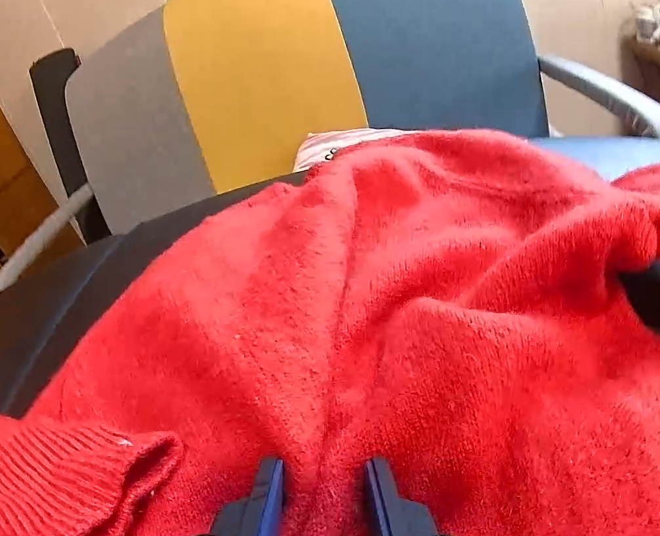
Can you estimate how far the surface at column 615, row 130 is from the surface at column 371, row 313? In inches, please. Round it. Number only. -> 51
Can you see a fuzzy red knit sweater? -> Yes.
